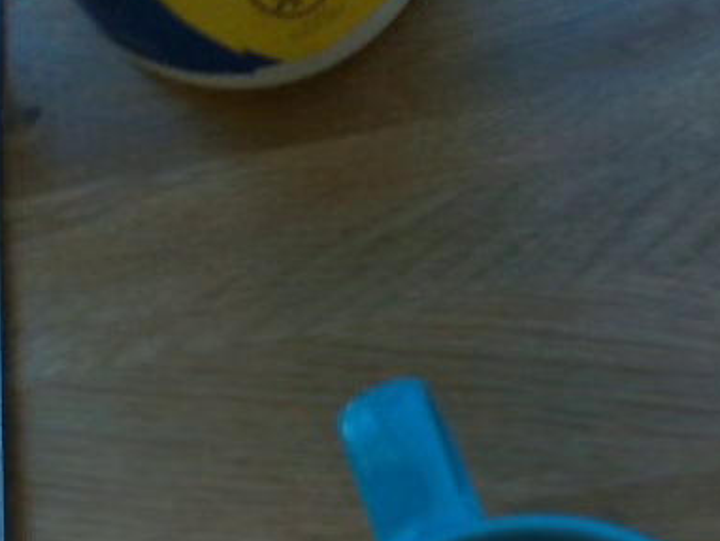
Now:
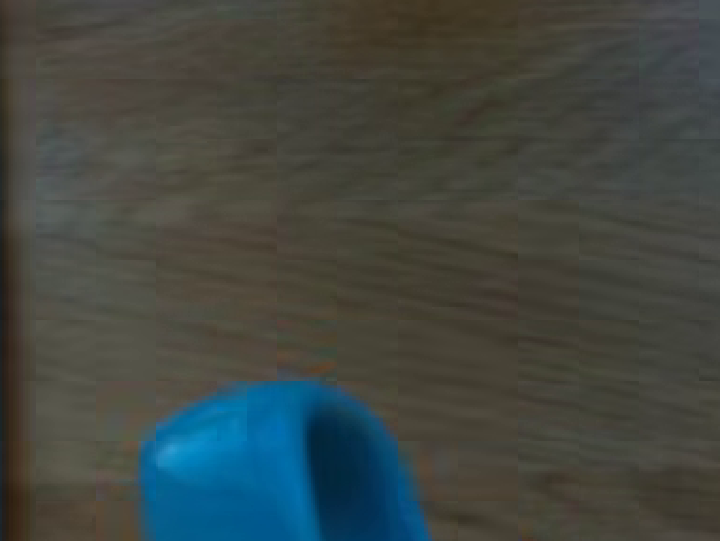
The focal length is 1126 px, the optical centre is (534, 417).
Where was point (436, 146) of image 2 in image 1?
[341, 275]
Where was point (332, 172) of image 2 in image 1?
[265, 304]
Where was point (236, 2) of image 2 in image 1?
[184, 190]
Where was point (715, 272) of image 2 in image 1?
[556, 343]
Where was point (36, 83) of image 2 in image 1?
[39, 266]
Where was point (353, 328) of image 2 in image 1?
[291, 418]
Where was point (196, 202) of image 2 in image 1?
[165, 339]
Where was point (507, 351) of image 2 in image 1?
hidden
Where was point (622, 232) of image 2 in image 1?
[485, 322]
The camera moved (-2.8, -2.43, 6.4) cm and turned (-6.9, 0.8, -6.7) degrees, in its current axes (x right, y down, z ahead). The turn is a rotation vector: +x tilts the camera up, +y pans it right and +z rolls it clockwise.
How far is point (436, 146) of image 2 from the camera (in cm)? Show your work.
Match in image 1: (341, 275)
Lens distortion: small
Corrected for the turn = (341, 275) rotated by (6.9, -0.8, 6.7) degrees = (346, 111)
Disparity in x = 346 − 436 = -90 px
Pixels from centre = 346 − 534 = -188 px
Depth = (focal length × move right − pixels from centre × move ahead) ÷ disparity = (1126 × (-2.8) − (-188) × 6.4) ÷ (-90) = (-3152.8 − (-1203.2)) ÷ (-90) = -1949.6 ÷ (-90) = 21.7 cm
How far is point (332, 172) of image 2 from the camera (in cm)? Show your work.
Match in image 1: (265, 304)
Lens distortion: small
Corrected for the turn = (265, 304) rotated by (6.9, -0.8, 6.7) degrees = (266, 132)
Disparity in x = 266 − 332 = -66 px
Pixels from centre = 266 − 534 = -268 px
Depth = (focal length × move right − pixels from centre × move ahead) ÷ disparity = (1126 × (-2.8) − (-268) × 6.4) ÷ (-66) = (-3152.8 − (-1715.2)) ÷ (-66) = -1437.6 ÷ (-66) = 21.8 cm
